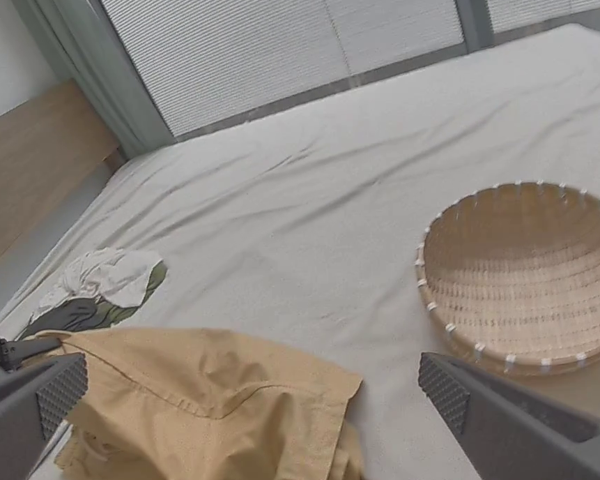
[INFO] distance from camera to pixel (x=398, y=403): 40 centimeters
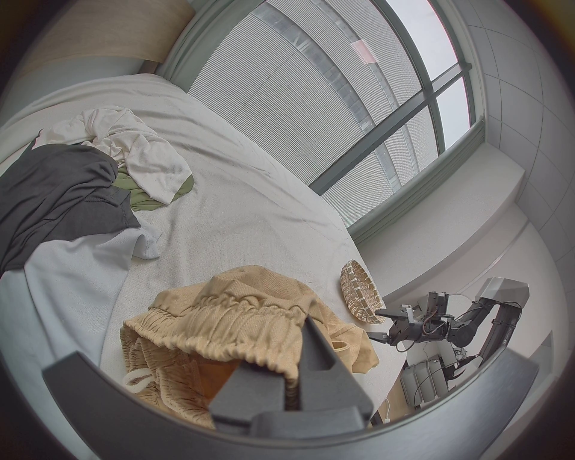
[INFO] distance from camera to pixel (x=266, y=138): 110 centimeters
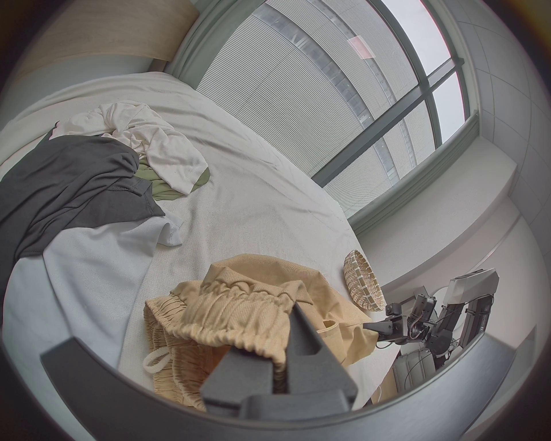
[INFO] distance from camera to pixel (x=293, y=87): 88 centimeters
